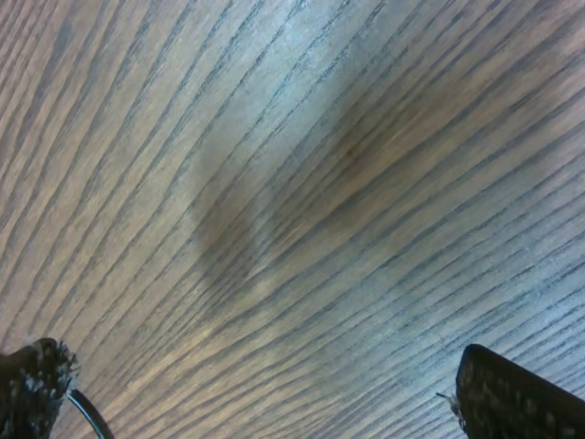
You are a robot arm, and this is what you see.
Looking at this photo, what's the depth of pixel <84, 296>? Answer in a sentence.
From the lens, pixel <84, 296> is about 18 centimetres away.

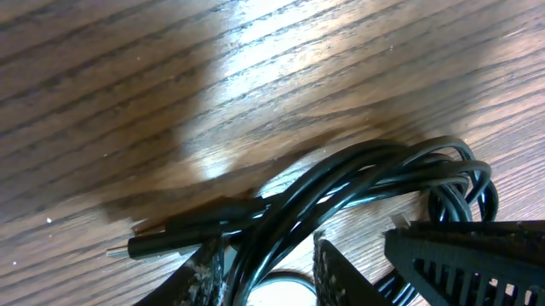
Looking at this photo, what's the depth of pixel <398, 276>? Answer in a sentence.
From the lens, pixel <398, 276> is about 17 centimetres away.

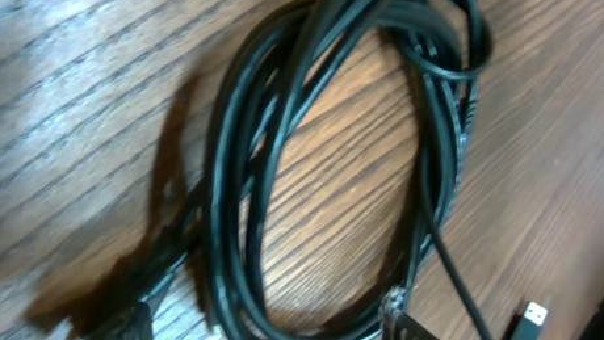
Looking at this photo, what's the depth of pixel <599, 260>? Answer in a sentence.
From the lens, pixel <599, 260> is about 41 centimetres away.

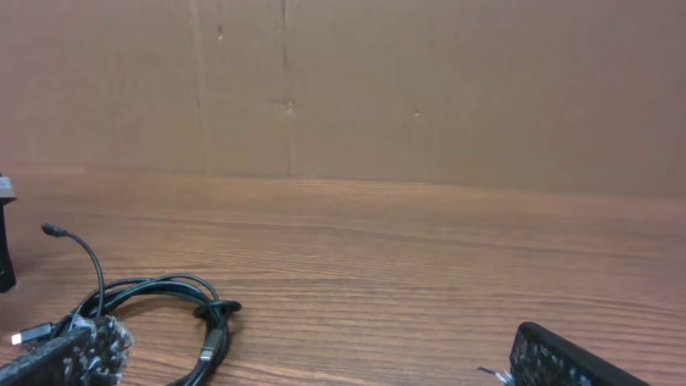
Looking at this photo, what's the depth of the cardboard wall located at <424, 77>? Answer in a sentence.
From the lens, the cardboard wall located at <424, 77> is about 56 centimetres away.

